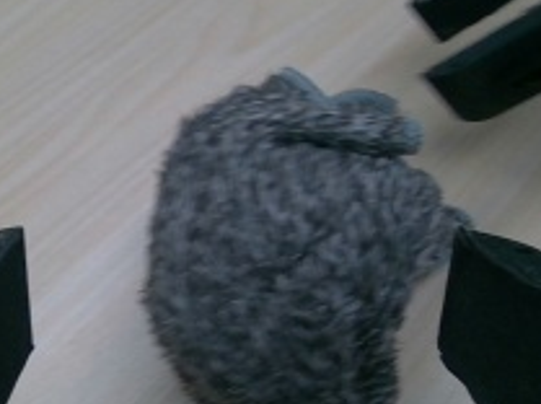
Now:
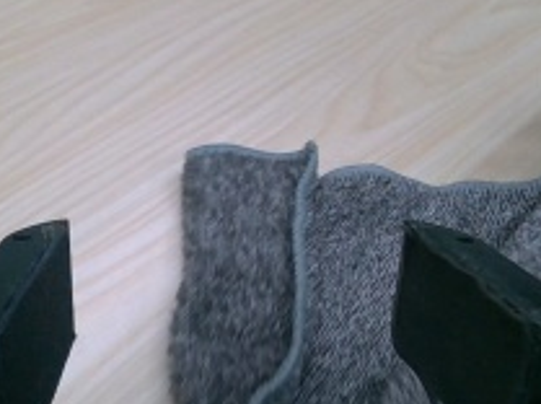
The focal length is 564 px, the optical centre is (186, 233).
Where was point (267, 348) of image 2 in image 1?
moved
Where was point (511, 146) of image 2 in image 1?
[407, 44]
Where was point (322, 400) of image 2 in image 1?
moved
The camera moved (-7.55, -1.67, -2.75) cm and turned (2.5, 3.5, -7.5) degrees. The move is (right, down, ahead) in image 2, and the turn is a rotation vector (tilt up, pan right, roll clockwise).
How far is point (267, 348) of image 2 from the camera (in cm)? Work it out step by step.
Match in image 1: it moved, so can't triangulate
Depth ≈ 21.3 cm
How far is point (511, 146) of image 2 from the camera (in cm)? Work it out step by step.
Match in image 1: (407, 44)
Lens distortion: small
Corrected for the turn = (407, 44) rotated by (-2.5, -3.5, 7.5) degrees = (386, 102)
Disparity in x = 386 - 511 = -125 px
Pixels from centre = 386 - 186 = 200 px
Depth = (focal length × move right - pixels from centre × move ahead) / disparity = (564 × (-7.55) - 200 × (-2.75)) / (-125) = (-4258.2 - (-550)) / (-125) = -3708.2 / (-125) = 29.7 cm
